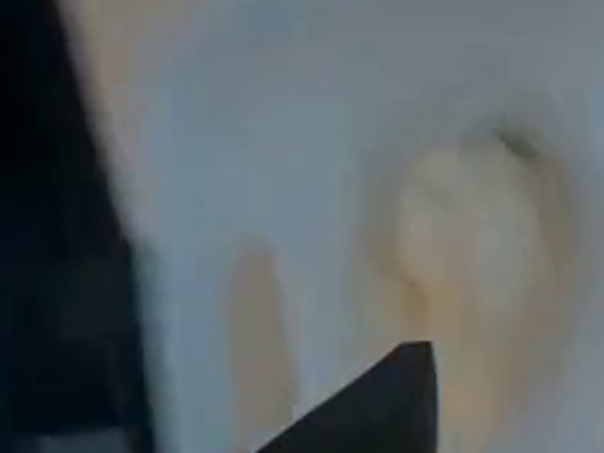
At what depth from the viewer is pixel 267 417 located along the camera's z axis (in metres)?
0.242

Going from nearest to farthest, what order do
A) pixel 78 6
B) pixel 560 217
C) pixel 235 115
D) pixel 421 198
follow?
pixel 560 217 → pixel 421 198 → pixel 235 115 → pixel 78 6

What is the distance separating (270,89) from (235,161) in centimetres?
2.2

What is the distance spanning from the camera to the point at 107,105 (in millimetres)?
268

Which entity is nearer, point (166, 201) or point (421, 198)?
point (421, 198)

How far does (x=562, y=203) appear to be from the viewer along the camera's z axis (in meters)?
0.184

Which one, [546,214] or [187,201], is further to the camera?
[187,201]

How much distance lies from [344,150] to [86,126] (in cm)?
8.9

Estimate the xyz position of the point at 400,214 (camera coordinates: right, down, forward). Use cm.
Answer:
(2.4, -0.3, 21.1)

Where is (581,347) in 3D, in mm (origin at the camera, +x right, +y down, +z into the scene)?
(61, 27, 182)

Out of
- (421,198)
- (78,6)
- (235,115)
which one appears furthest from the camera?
(78,6)

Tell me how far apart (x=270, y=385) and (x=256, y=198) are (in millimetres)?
50

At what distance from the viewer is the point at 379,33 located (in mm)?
211

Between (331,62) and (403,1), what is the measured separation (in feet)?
0.082

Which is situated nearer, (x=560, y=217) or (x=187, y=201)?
(x=560, y=217)

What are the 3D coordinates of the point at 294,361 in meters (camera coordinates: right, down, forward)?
(-0.001, 0.035, 0.235)

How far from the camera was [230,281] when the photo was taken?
246mm

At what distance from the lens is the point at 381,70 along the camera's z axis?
0.211m

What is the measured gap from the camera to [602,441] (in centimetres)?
17.8

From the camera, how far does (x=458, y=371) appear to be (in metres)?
0.199

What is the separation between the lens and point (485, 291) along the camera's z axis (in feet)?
0.639

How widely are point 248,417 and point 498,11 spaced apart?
12.8 centimetres
